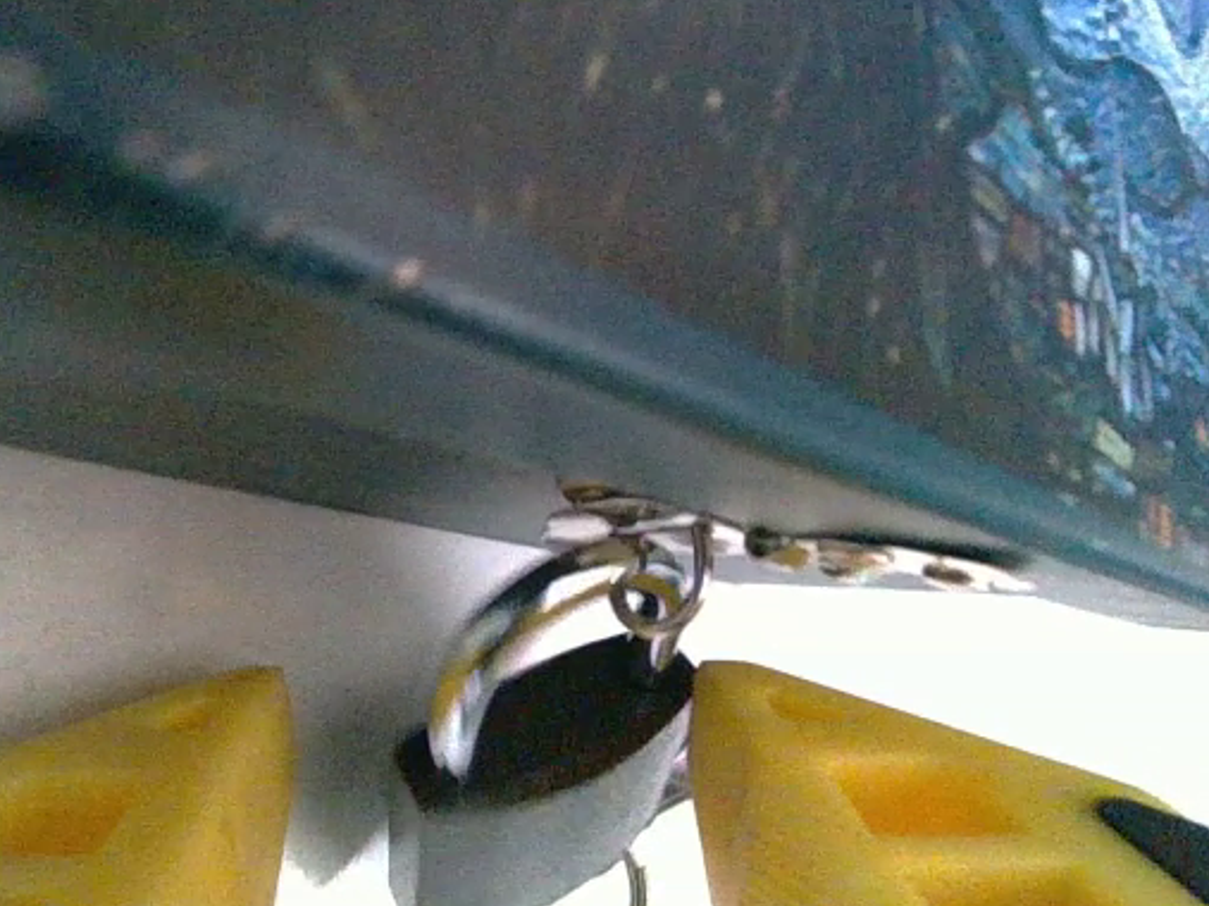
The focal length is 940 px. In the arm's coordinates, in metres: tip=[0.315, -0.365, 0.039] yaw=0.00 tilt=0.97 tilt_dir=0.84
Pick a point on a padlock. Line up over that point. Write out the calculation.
Padlock: pixel (537, 809)
Spot straight below the gripper: (491, 712)
Error right in the image ≈ -0.001 m
Error up in the image ≈ -0.008 m
Image right, in the arm's axes = (cos(yaw), sin(yaw)) = (cos(0.00), sin(0.00)) = (1.000, 0.000)
Image up, in the arm's axes = (-sin(yaw), cos(yaw)) = (0.000, 1.000)
Move = error right * image right + error up * image up = -0.001 * (1.000, 0.000) + (-0.008) * (0.000, 1.000) = (-0.001, -0.008) m
Goal = tip + move = (0.315, -0.365) + (-0.001, -0.008) = (0.314, -0.373) m
Length of the move = sqrt((-0.001)^2 + (-0.008)^2) = 0.008 m
Already lined up (within 0.02 m)? 0.008 < 0.02, so yes
